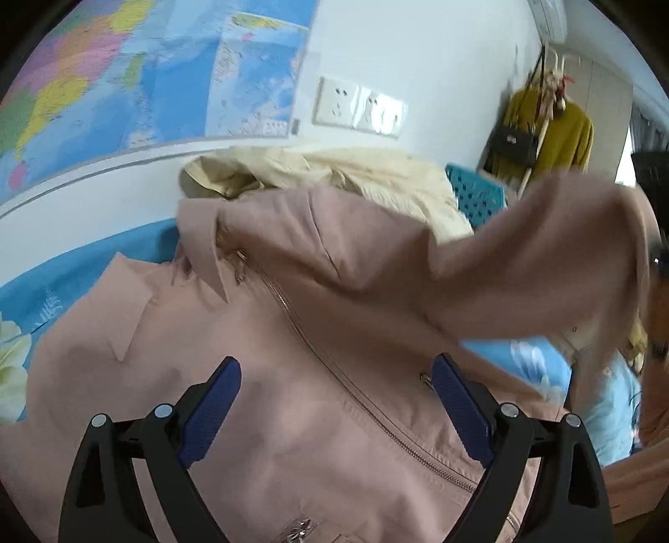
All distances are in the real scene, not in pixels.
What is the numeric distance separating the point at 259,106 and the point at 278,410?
392mm

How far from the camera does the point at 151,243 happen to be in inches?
11.67

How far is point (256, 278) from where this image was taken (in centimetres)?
23.9

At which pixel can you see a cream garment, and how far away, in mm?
(356, 171), 357 mm

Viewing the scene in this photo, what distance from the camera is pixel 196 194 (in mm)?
323

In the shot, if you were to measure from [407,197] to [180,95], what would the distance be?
14.23 inches

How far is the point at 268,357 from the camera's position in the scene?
0.20 m

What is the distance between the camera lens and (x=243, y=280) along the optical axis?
0.774 ft

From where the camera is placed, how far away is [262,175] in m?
0.29

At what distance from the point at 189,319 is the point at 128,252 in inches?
7.74

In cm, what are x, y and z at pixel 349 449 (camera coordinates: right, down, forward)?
(1.1, 12.0, 15.6)

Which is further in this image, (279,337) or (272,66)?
(272,66)

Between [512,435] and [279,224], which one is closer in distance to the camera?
[512,435]

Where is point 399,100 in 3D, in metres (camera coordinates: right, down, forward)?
(0.152, -0.427, 0.479)

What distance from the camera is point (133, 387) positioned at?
13.7cm

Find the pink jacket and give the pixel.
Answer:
(317, 334)

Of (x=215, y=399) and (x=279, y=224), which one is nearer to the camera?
(x=215, y=399)

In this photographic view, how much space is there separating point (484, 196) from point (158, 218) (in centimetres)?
85.2

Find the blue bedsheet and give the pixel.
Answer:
[62, 284]

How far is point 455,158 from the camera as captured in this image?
760 millimetres

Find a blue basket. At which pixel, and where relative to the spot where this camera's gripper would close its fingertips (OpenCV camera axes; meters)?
(477, 192), offset (0.458, -0.323, 0.568)
